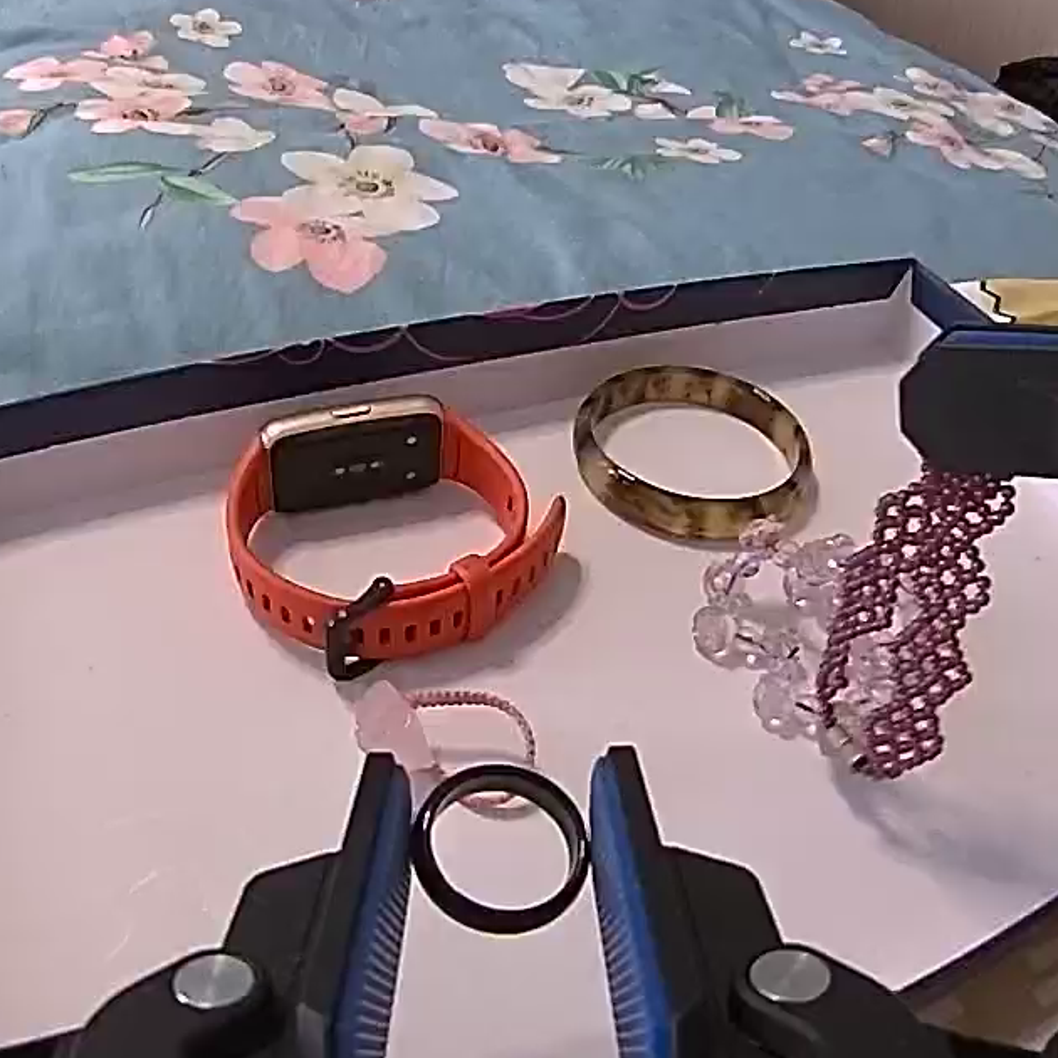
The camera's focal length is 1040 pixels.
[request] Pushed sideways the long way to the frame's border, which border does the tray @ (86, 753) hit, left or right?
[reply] right
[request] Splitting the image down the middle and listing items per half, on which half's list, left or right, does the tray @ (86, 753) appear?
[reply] left
